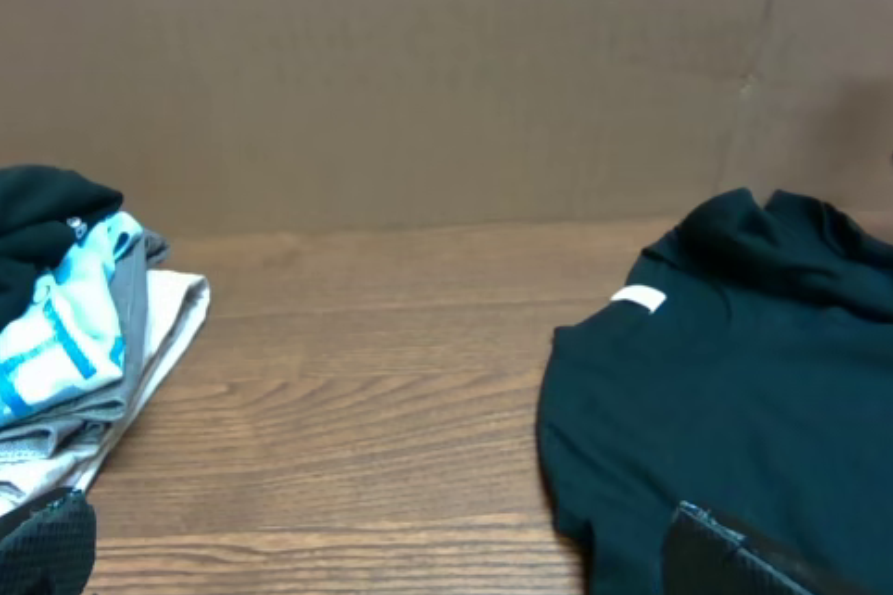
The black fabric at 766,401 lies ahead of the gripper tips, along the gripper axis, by 23.2 centimetres.
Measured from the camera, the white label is 46.6 centimetres away.
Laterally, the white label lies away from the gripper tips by 20.0 centimetres to the right.
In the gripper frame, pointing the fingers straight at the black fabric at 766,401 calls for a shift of 23.2 centimetres to the right and 13.8 centimetres down.
